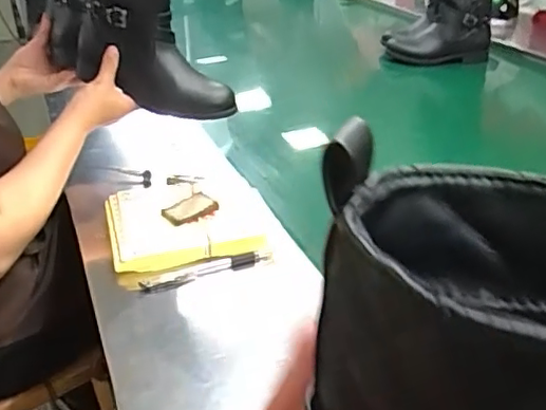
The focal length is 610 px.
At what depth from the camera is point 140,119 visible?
884mm

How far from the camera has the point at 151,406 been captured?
0.529 metres

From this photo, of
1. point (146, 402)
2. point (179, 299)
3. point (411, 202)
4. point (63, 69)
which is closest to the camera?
point (411, 202)

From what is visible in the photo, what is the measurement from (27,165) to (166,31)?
0.848 feet

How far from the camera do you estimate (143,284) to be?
2.211 feet

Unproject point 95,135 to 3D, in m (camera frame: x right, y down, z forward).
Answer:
(-0.268, -0.105, 0.935)

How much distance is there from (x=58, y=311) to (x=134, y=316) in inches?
13.41

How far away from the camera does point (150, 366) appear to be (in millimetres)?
576

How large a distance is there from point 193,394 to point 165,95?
0.461 m

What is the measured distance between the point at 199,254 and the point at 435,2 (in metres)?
1.123

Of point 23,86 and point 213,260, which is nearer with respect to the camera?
point 213,260

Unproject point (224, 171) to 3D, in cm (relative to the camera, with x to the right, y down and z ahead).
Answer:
(-7.1, -4.9, 89.9)

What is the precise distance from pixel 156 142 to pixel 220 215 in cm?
20.0

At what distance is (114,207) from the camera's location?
779mm

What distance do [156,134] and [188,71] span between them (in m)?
0.103

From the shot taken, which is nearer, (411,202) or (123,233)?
(411,202)

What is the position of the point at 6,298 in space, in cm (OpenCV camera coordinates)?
(-33.6, 11.8, 78.4)

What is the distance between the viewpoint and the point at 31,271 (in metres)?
0.818

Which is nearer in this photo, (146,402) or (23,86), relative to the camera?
(146,402)

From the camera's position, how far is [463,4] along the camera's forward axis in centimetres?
149.6

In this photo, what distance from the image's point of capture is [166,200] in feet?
2.610

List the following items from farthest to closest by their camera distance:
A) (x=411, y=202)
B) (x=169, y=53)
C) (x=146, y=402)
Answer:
(x=169, y=53)
(x=146, y=402)
(x=411, y=202)

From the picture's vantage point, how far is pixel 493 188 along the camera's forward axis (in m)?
0.145
